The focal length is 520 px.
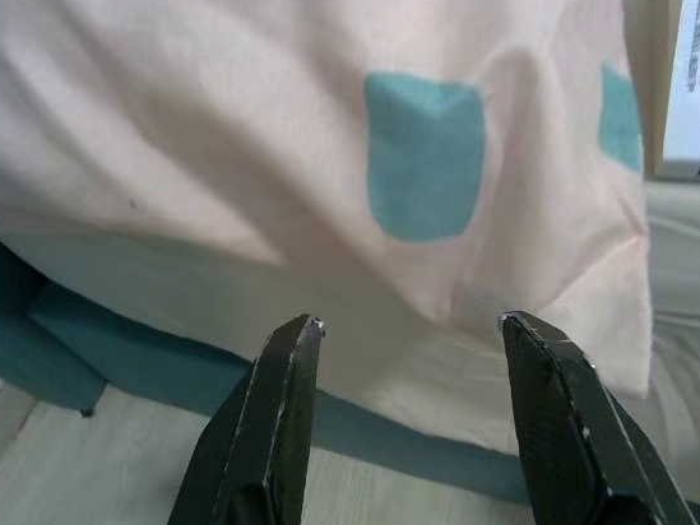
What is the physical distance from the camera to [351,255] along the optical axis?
16.8 centimetres

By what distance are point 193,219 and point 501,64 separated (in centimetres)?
11.5

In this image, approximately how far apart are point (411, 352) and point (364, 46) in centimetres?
18.3

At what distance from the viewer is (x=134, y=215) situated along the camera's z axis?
0.199 meters

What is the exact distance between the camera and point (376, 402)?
0.349 metres

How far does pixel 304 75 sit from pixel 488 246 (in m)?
0.068

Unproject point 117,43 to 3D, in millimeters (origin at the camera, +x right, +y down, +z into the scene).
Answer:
(-69, -66, 163)

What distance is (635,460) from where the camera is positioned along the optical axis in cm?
6.7

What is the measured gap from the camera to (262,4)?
0.481 ft

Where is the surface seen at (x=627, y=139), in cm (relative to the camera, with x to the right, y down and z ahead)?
(7.7, -3.4, 14.1)

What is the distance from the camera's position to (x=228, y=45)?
15.0 cm

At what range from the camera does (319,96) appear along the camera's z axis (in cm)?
14.4

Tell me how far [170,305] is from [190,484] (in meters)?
0.293

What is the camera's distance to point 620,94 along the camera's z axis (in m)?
0.143

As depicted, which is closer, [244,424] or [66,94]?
[244,424]

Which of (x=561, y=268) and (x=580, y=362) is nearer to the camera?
(x=580, y=362)

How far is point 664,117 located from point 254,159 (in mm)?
162

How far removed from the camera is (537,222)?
13.3 cm

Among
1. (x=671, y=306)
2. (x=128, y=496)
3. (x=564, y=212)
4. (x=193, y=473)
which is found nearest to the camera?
(x=193, y=473)

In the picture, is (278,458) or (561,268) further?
(561,268)

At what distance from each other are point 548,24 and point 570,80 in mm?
16

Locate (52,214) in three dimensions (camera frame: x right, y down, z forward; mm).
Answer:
(-124, -20, 227)

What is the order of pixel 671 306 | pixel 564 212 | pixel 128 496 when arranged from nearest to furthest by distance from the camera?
pixel 564 212 < pixel 671 306 < pixel 128 496
